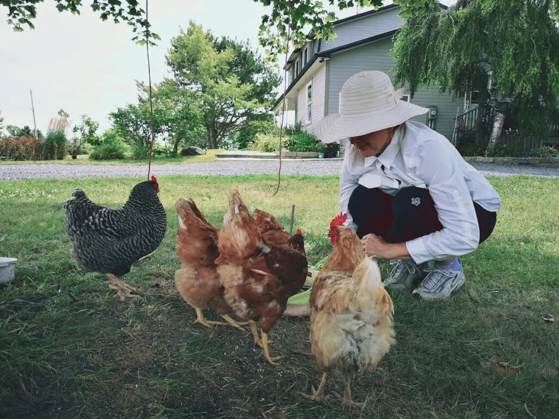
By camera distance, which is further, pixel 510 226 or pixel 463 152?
pixel 463 152

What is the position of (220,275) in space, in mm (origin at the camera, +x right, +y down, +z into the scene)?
(-371, 419, 2240)

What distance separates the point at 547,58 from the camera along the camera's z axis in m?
11.2

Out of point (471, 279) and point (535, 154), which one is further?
point (535, 154)

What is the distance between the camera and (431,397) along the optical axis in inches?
72.6

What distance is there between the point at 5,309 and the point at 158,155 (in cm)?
1676

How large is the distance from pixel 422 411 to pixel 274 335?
102cm

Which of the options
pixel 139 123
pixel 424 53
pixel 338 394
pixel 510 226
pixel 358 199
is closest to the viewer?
pixel 338 394

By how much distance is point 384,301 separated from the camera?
1811 mm

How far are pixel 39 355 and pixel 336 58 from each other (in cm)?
1744

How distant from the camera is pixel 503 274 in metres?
3.23

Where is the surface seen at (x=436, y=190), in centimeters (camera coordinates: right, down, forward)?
(102, -13, 230)

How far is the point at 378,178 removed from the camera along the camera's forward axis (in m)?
2.65

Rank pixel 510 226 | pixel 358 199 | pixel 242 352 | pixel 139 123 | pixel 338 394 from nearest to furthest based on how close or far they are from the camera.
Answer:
pixel 338 394 < pixel 242 352 < pixel 358 199 < pixel 510 226 < pixel 139 123

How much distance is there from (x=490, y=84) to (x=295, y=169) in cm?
1097

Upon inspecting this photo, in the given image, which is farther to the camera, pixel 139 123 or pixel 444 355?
pixel 139 123

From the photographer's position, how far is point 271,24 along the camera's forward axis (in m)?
3.34

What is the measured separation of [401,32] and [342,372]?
14.5 meters

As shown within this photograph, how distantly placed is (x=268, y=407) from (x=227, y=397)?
221 mm

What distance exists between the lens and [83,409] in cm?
171

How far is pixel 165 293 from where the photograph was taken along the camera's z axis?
2.95 metres

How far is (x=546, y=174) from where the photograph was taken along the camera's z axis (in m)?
10.2

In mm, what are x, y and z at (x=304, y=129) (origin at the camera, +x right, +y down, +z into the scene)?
(1475, -4679, 20594)
